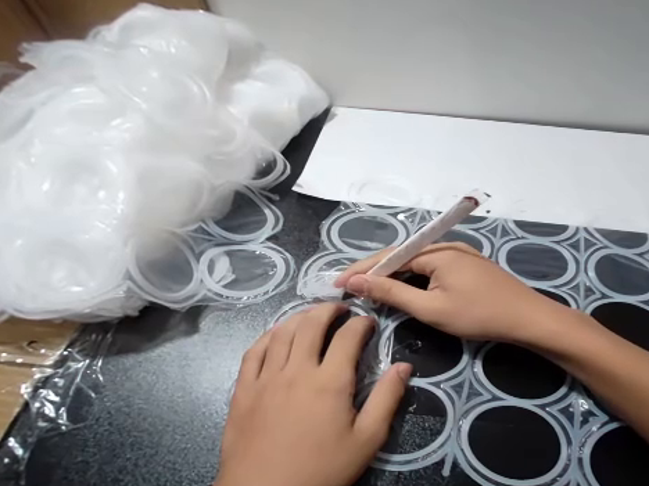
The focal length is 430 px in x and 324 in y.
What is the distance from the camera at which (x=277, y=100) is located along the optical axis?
439 mm

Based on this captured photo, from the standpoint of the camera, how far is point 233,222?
382 mm

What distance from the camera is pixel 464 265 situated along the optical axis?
0.257m

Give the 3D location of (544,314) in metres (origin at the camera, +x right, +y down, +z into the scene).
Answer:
(0.128, 0.055, 0.232)

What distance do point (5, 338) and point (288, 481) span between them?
0.232m

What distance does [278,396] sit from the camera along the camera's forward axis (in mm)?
233

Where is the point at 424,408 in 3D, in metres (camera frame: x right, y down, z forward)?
(0.064, 0.142, 0.257)

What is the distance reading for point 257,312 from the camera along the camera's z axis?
321mm

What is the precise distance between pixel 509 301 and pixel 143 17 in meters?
0.423

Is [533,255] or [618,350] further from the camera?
[533,255]

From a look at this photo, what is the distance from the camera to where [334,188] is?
1.349ft

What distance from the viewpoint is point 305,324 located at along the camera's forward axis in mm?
273

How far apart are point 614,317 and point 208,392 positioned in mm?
300

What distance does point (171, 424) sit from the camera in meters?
0.266

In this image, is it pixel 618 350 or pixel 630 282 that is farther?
pixel 630 282

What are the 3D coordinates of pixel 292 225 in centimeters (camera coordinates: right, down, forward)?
(-2.5, -1.7, 38.6)

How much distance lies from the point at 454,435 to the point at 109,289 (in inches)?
9.43

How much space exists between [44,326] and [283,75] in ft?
1.199

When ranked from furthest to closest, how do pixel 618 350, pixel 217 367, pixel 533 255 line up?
1. pixel 533 255
2. pixel 217 367
3. pixel 618 350

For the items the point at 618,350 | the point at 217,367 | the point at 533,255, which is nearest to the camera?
the point at 618,350

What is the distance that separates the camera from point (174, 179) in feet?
1.083

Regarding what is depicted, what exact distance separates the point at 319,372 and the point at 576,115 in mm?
458
